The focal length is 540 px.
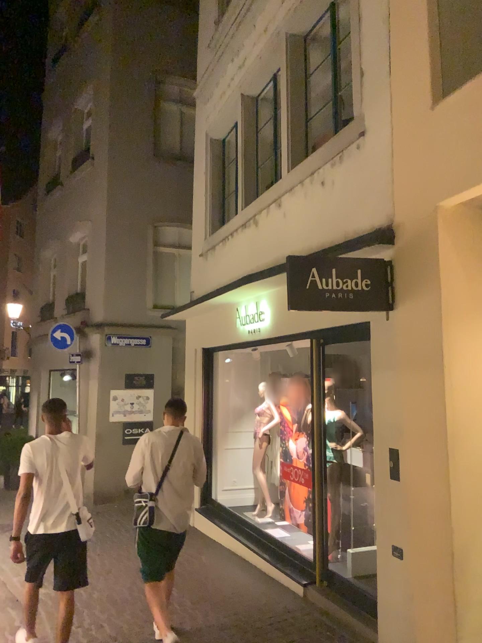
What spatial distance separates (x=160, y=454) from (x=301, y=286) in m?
1.58

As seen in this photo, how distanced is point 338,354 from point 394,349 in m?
1.33

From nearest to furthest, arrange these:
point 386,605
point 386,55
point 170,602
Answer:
point 386,605
point 386,55
point 170,602

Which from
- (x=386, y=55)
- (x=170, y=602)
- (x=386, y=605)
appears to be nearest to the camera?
(x=386, y=605)

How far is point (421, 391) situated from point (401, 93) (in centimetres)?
198

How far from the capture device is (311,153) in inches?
188

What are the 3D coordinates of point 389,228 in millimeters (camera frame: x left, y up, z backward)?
(-1050, 605, -3770)

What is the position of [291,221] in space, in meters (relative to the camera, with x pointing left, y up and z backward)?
(-0.47, 0.85, -4.86)

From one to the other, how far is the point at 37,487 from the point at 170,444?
3.07 ft

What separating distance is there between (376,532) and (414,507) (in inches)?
16.7

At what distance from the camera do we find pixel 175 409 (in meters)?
4.02

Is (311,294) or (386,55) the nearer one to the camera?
(311,294)

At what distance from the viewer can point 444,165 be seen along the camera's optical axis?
3.22 metres

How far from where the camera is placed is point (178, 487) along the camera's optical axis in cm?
383

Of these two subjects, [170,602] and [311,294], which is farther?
[170,602]

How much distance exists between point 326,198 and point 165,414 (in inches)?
87.8

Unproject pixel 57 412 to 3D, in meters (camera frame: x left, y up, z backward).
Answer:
(1.29, -0.69, -3.78)

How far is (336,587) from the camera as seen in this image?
4633 mm

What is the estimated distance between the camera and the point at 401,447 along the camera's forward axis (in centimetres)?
352

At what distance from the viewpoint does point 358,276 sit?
144 inches

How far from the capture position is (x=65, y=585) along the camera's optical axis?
12.1 feet

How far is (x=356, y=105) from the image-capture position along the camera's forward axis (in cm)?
417
